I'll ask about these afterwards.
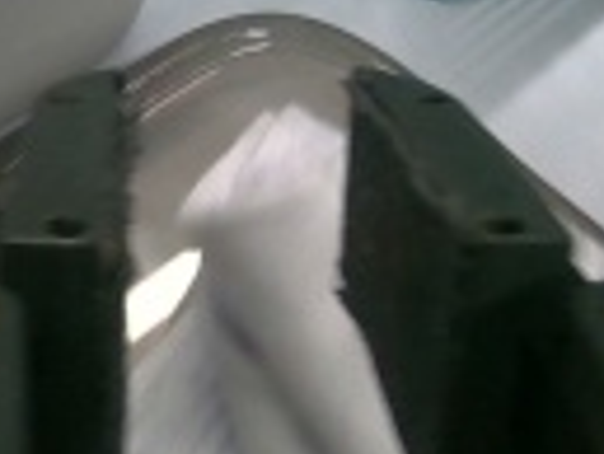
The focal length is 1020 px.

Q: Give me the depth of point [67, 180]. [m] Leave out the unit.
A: 0.082
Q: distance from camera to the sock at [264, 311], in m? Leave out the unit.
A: 0.168
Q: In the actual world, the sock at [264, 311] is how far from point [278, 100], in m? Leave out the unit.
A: 0.066
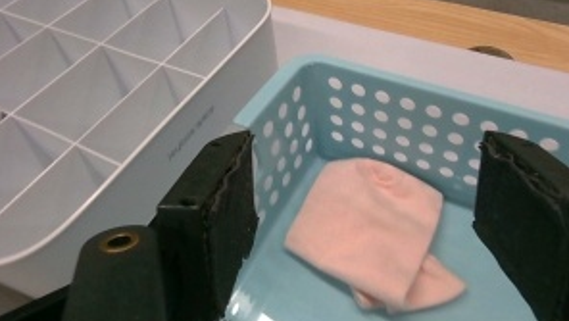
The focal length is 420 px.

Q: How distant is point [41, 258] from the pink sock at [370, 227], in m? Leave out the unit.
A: 0.163
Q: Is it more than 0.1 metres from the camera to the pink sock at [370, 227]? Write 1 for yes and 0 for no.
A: 1
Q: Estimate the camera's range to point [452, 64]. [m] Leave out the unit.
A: 0.340
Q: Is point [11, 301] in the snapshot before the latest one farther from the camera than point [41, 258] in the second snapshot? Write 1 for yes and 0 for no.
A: 0
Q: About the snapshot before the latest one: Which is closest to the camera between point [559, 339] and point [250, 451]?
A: point [559, 339]
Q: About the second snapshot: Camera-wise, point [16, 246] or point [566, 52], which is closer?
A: point [16, 246]
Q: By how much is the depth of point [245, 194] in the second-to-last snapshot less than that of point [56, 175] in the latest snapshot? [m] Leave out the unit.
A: 0.084
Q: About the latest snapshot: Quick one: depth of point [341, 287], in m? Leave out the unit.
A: 0.240
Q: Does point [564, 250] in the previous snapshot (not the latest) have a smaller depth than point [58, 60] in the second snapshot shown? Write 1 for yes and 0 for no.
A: 1
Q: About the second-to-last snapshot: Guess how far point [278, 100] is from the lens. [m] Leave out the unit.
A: 0.220
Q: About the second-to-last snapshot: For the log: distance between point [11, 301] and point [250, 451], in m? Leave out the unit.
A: 0.103
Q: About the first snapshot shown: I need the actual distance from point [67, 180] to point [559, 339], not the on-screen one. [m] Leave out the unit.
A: 0.039
